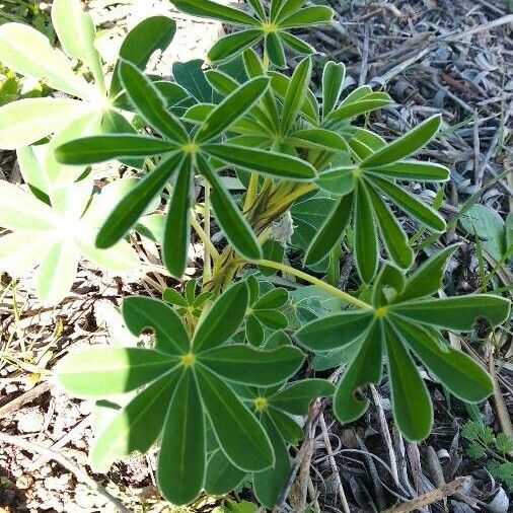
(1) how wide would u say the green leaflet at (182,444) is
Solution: 1.5 cm
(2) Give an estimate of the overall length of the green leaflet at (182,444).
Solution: 4.5 cm
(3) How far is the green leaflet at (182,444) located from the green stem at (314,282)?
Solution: 7.5 cm
